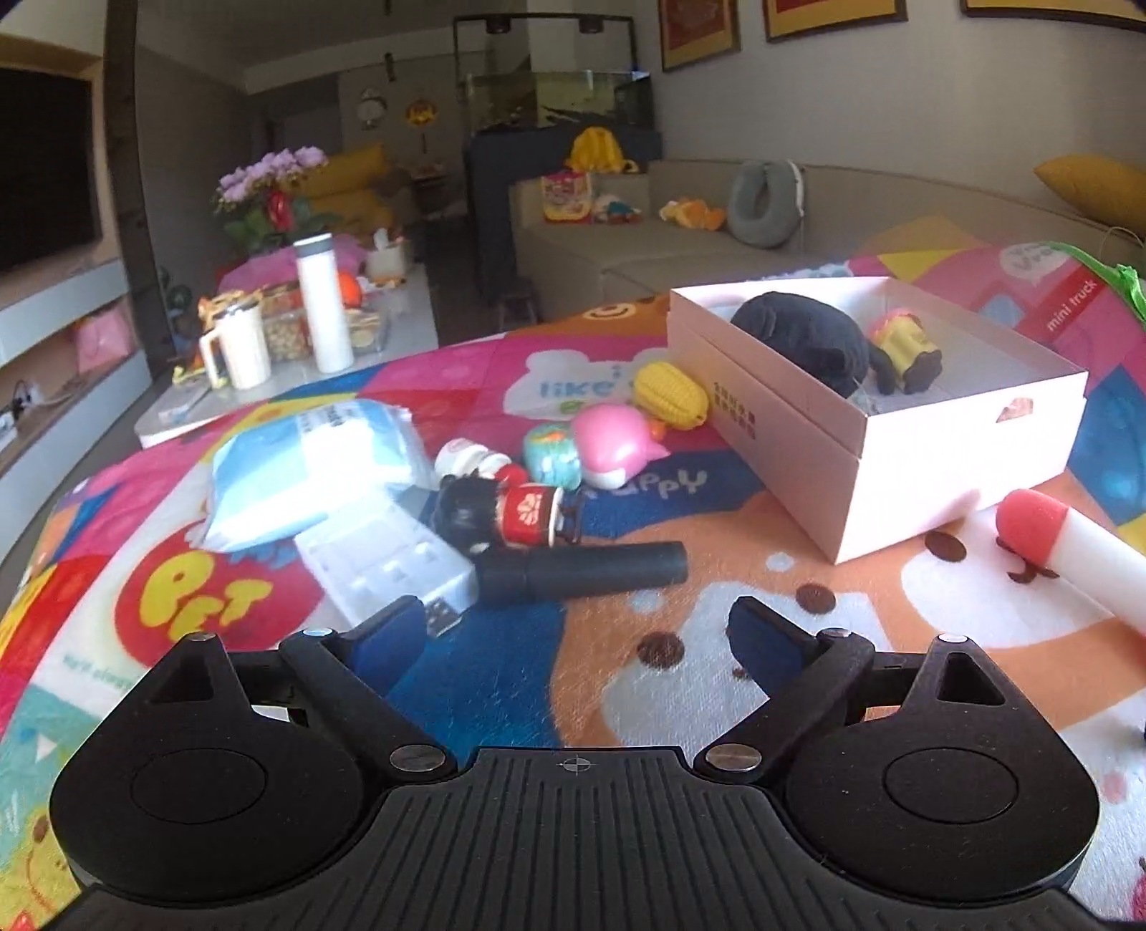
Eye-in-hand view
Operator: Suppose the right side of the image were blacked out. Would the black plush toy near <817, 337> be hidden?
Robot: yes
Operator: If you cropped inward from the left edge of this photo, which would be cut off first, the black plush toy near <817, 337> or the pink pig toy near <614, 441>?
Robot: the pink pig toy
